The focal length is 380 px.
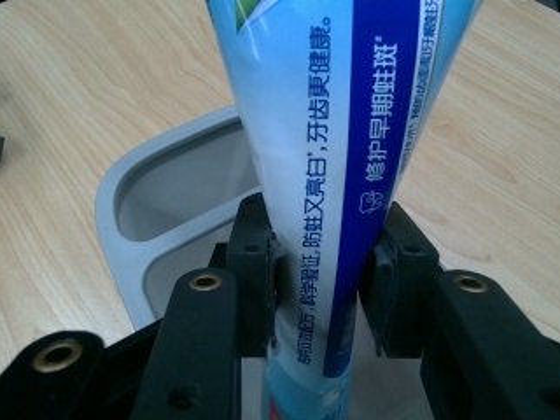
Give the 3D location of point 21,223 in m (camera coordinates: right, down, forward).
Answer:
(-0.166, 0.008, 0.245)

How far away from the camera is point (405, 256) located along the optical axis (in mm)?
73

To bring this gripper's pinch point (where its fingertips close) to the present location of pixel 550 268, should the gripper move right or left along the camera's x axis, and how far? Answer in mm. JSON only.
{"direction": "right", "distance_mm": 145}

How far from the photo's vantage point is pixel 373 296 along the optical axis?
0.268 feet

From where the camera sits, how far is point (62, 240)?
0.237 meters

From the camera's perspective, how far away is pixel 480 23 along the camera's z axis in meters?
0.318

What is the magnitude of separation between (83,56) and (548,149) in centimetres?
36.5

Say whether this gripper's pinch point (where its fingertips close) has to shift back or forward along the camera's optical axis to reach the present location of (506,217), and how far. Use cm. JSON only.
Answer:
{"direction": "forward", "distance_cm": 11.9}

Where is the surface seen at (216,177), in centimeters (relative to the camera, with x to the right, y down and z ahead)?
(-2.3, -1.2, 13.9)

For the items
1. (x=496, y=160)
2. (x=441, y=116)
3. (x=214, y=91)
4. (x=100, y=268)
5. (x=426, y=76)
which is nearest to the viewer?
(x=426, y=76)

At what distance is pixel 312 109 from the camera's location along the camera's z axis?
0.057m

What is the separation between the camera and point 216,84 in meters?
0.296

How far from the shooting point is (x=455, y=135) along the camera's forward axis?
0.263 metres

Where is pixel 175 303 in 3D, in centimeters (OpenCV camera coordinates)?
(-1.8, 1.6, 6.6)

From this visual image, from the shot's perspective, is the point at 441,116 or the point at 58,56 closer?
the point at 441,116

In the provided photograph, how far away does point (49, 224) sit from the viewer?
24.4 cm

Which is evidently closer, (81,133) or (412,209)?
(412,209)

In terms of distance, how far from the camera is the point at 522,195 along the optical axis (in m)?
0.238

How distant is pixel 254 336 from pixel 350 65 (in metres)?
0.055

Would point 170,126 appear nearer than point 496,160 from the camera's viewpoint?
No

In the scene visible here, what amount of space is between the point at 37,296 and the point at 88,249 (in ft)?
0.122

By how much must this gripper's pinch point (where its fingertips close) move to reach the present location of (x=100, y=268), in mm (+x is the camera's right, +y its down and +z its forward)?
(-117, 28, 115)

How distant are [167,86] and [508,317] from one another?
11.42 inches

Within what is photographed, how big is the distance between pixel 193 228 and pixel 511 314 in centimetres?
7.9

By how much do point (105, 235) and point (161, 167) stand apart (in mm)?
31

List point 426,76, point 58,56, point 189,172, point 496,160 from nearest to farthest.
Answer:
1. point 426,76
2. point 189,172
3. point 496,160
4. point 58,56

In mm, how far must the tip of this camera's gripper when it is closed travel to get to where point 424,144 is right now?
181
